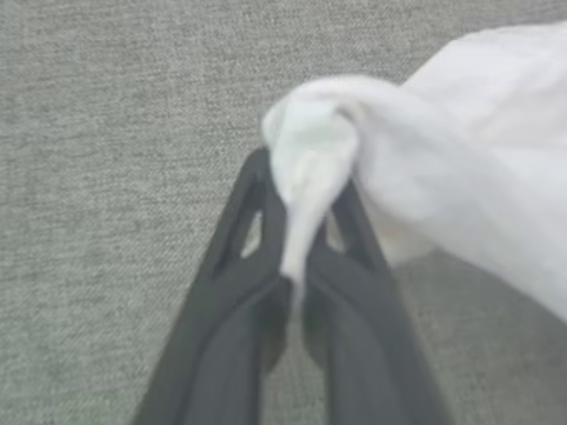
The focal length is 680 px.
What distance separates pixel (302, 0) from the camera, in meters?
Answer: About 0.183 meters from the camera.
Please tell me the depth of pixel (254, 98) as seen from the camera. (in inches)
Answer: 6.7 inches, roughly.
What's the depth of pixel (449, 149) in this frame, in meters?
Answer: 0.090 meters.
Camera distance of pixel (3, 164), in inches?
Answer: Estimated at 6.4 inches.
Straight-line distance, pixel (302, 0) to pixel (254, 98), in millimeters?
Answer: That's roughly 35 millimeters.
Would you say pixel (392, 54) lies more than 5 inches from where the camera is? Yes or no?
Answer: Yes
